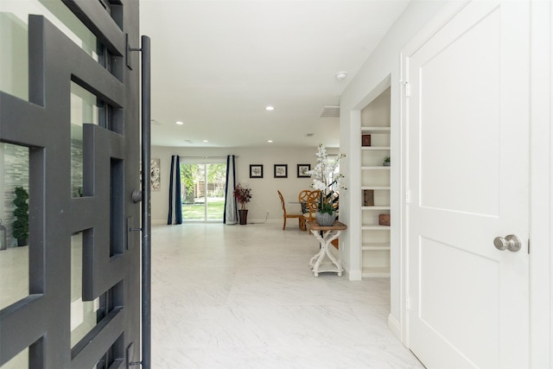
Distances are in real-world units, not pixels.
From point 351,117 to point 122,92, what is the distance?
2.95 m

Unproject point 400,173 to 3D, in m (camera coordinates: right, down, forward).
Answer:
(0.92, -0.08, 2.05)

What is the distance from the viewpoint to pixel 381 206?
366 centimetres

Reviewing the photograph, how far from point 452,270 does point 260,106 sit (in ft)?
11.4

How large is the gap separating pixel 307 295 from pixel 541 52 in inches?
103

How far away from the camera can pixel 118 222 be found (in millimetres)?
853

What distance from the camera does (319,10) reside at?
6.49ft

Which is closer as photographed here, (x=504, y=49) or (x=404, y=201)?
(x=504, y=49)

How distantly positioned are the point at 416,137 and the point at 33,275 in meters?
2.00

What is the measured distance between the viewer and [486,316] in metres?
1.30

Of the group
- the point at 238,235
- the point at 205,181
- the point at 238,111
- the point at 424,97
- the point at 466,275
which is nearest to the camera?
the point at 466,275

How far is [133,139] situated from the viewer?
962 millimetres

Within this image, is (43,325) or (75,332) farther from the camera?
(75,332)

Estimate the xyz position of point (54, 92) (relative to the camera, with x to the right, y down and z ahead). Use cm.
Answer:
(-46, -19, 57)

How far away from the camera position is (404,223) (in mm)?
2021

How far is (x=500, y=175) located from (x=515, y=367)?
80 centimetres

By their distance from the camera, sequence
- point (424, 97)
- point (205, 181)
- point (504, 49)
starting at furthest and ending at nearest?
point (205, 181) > point (424, 97) > point (504, 49)

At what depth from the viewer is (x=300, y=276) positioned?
3.54 m

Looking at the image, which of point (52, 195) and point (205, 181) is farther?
point (205, 181)

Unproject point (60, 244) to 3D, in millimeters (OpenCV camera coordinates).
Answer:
(-465, 130, 593)

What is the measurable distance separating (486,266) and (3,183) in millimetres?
1736

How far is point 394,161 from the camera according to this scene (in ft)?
7.16

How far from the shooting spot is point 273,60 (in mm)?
2732
